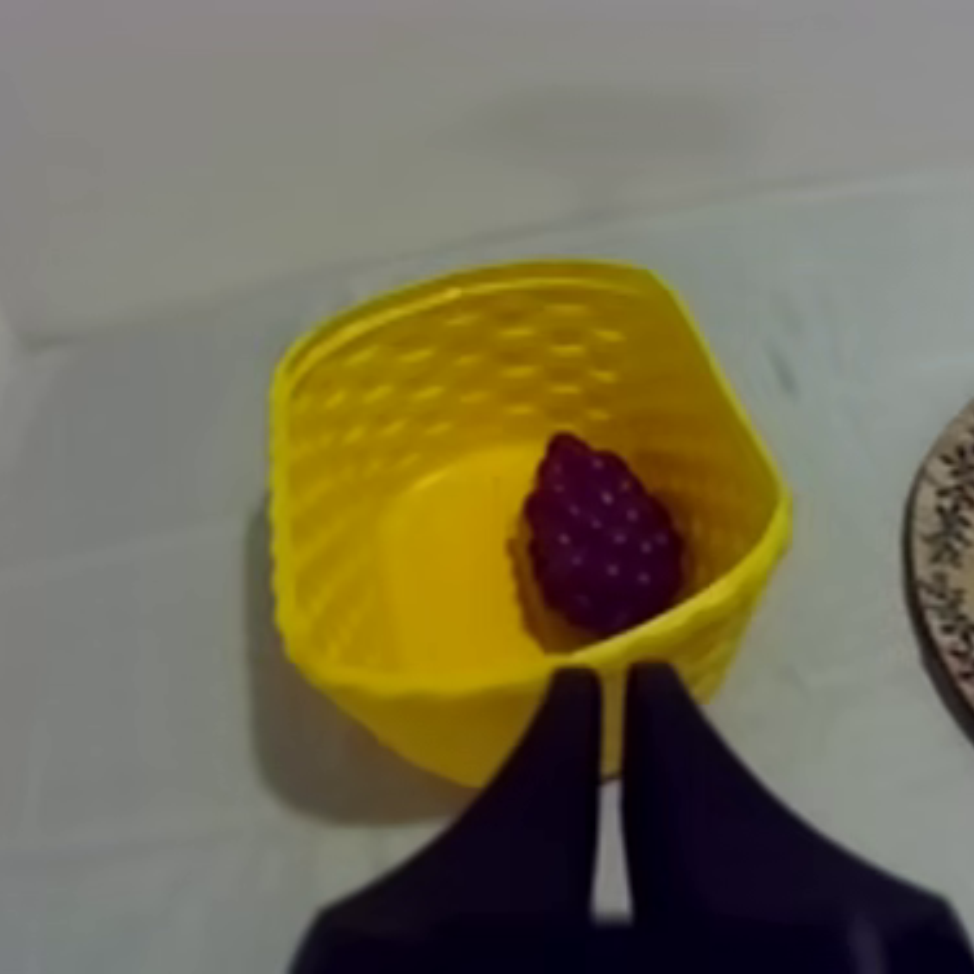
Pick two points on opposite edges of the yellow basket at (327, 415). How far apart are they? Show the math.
Real span ≈ 19.4 cm
Edges: (276, 598), (748, 419)
Apparent span = √((748 - 276)² + (598 - 419)²) = 505 px
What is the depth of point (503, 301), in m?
0.488
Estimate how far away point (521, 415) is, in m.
0.532
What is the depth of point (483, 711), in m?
0.328
